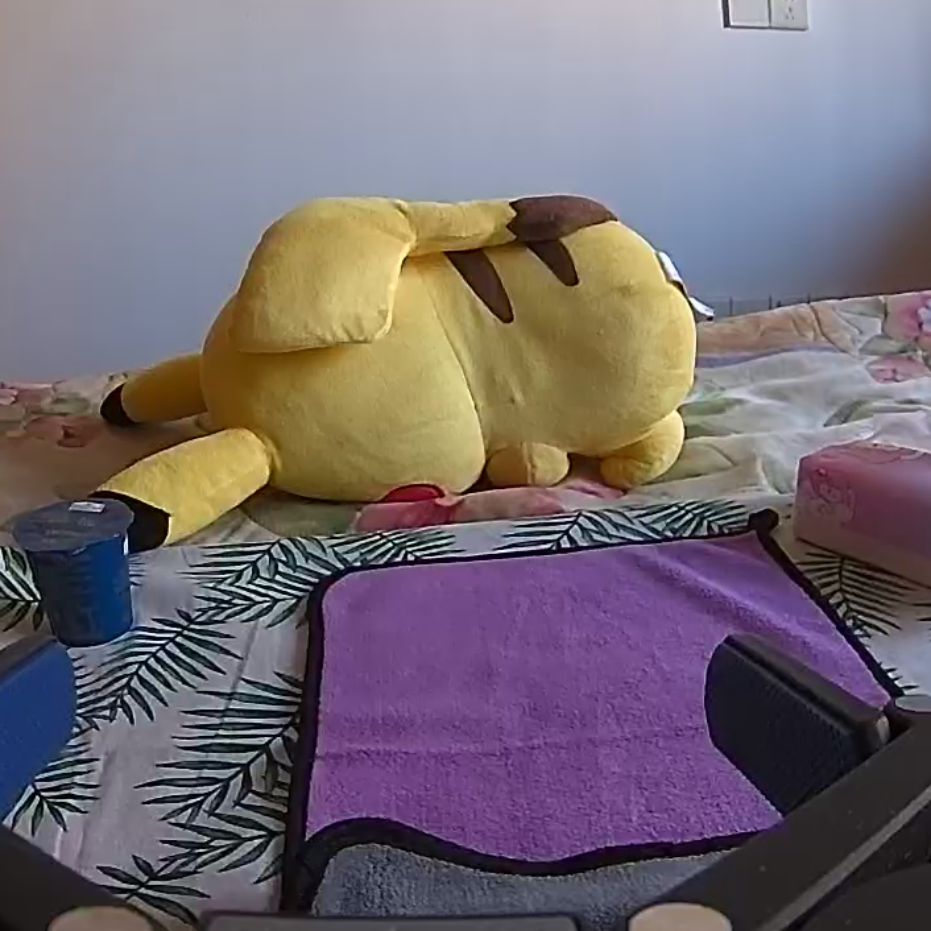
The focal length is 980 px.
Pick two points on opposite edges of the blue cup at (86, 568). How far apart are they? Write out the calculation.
Real size: about 7.9 cm
Endpoints: (62, 502), (113, 638)
Size in pixels = sqrt((113 - 62)^2 + (638 - 502)^2) = 145 px
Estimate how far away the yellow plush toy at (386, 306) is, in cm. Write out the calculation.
Real size: about 20.3 cm
Endpoints: (373, 200), (408, 484)
Size in pixels = sqrt((408 - 373)^2 + (484 - 200)^2) = 286 px
Distance from the camera = focal length * real size / size in pixels = 980 * 20.3 / 286 = 69.6 cm
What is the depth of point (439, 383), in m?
0.678
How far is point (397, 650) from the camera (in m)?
0.473
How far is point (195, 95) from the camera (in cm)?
155.5
